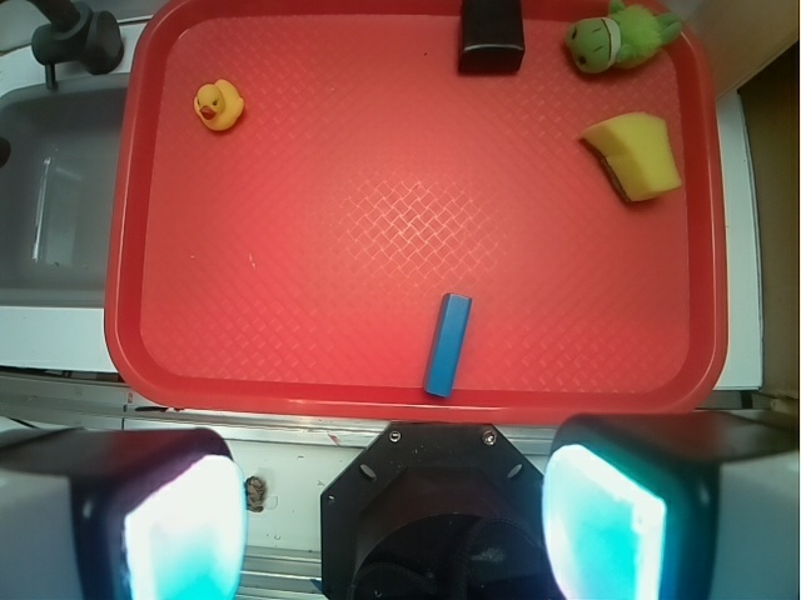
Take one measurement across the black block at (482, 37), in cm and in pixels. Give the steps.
Real size ~ 4.1 cm
Edges: (461, 37), (523, 37)
Apparent size = 523 - 461 = 62 px
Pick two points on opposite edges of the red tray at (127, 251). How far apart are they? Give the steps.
Real size ~ 41.2 cm
Edges: (114, 212), (721, 212)
Apparent size = 721 - 114 = 607 px
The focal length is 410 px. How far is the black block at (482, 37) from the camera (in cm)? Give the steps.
Depth = focal length * real size / apparent size = 410 * 4.1 / 62 = 27.1 cm
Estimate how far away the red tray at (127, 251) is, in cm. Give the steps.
Depth = focal length * real size / apparent size = 410 * 41.2 / 607 = 27.8 cm
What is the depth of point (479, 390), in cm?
27.2
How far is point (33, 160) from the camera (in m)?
0.303
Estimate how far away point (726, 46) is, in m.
0.244
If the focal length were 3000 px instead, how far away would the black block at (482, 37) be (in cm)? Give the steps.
Depth = focal length * real size / apparent size = 3000 * 4.1 / 62 = 198.4 cm
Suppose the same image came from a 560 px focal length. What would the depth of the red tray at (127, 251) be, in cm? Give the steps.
Depth = focal length * real size / apparent size = 560 * 41.2 / 607 = 38.0 cm
